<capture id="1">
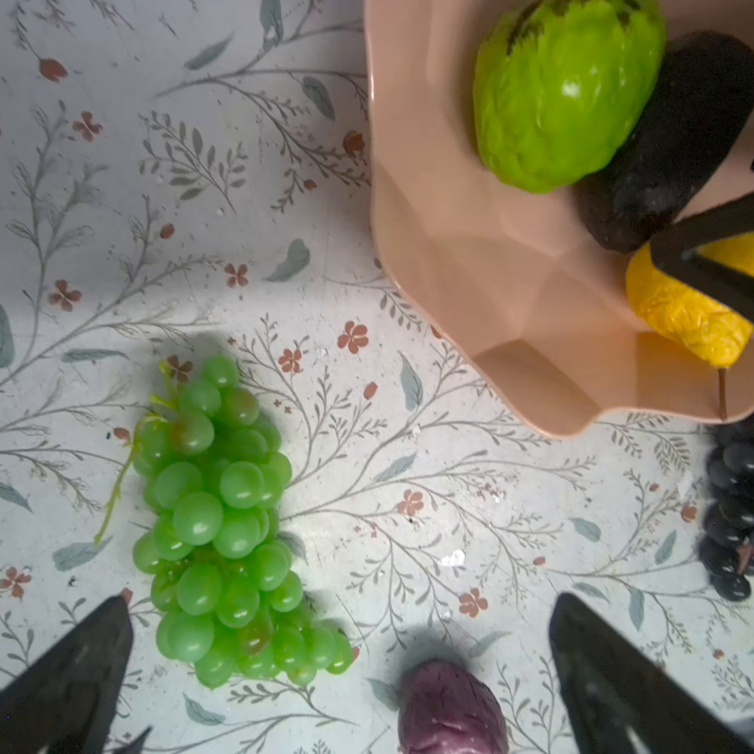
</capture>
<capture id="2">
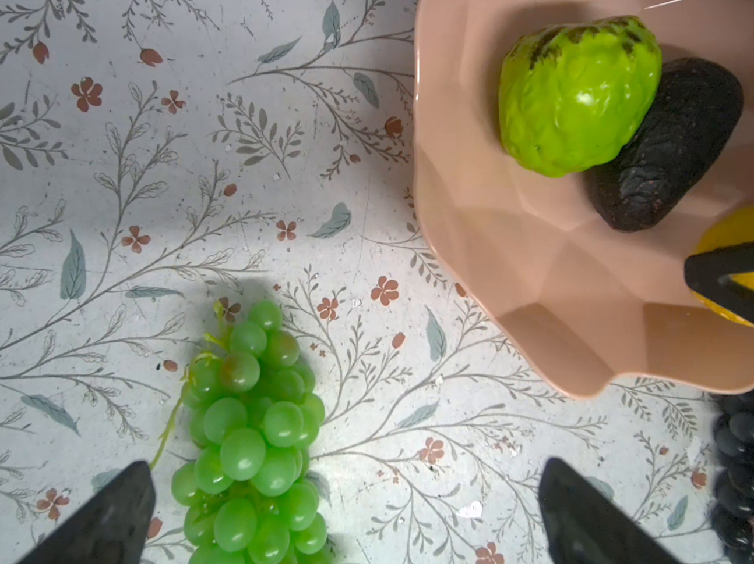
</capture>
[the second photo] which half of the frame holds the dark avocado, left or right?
right
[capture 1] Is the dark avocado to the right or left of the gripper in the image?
right
